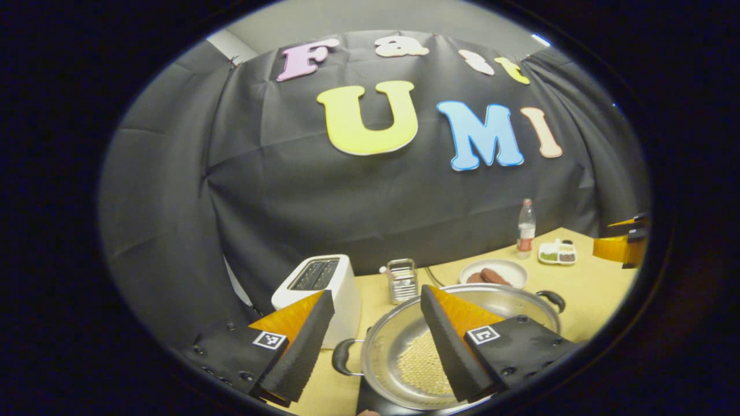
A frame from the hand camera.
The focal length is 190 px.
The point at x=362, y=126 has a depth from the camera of 53.6 centimetres.
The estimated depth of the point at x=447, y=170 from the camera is 55.9 centimetres.
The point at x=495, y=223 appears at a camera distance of 58.4 centimetres.
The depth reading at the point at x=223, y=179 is 53.9 centimetres.
